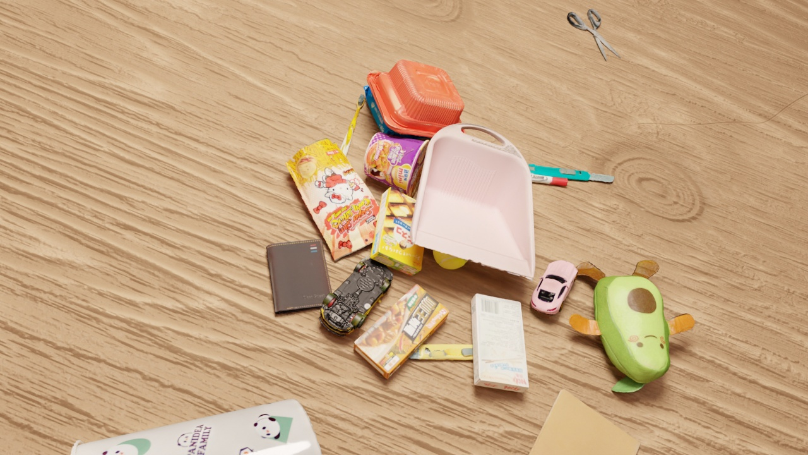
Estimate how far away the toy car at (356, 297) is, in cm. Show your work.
Opposite edges: (380, 263), (330, 331)
Real span across the line of sight ~ 13.8 cm
Apparent span = sqrt((380 - 330)**2 + (331 - 263)**2) = 84 px
Focal length ~ 580 px
Distance = focal length * real span / apparent span = 580 * 13.8 / 84 = 95.3 cm
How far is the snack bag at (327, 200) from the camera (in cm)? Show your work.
Opposite edges: (310, 144), (363, 247)
Real span across the line of sight ~ 20.7 cm
Apparent span = sqrt((363 - 310)**2 + (247 - 144)**2) = 116 px
Distance = focal length * real span / apparent span = 580 * 20.7 / 116 = 103.5 cm
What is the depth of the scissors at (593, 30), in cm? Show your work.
Opposite edges: (573, 12), (617, 57)
Real span across the line of sight ~ 15.7 cm
Apparent span = sqrt((617 - 573)**2 + (57 - 12)**2) = 63 px
Distance = focal length * real span / apparent span = 580 * 15.7 / 63 = 144.5 cm
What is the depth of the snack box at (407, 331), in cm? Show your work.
Opposite edges: (367, 362), (434, 298)
Real span across the line of sight ~ 14.9 cm
Apparent span = sqrt((434 - 367)**2 + (362 - 298)**2) = 93 px
Distance = focal length * real span / apparent span = 580 * 14.9 / 93 = 92.9 cm
